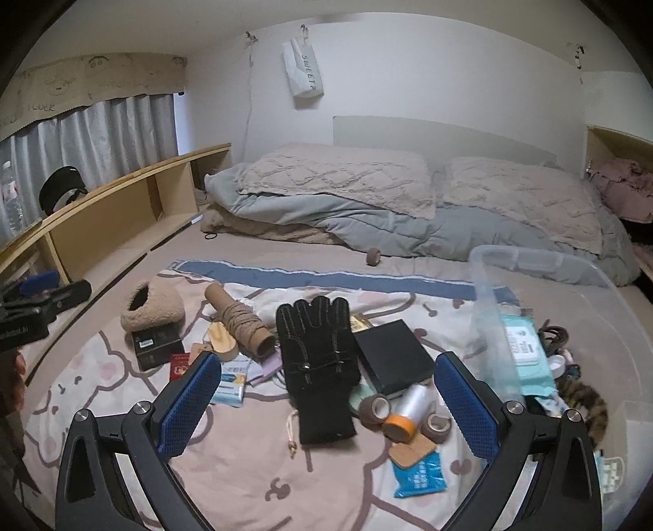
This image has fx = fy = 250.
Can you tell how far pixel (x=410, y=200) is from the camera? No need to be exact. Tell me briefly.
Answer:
28 inches from the camera.
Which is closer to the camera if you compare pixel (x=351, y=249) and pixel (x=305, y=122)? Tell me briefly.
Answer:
The closer one is pixel (x=351, y=249).
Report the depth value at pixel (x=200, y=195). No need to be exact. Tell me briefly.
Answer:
About 42 inches.
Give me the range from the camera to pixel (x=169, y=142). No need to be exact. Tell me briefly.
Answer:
The depth is 40 inches.
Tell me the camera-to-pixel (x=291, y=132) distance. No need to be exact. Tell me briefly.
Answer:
Looks like 41 inches.
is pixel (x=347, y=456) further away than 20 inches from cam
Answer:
No.
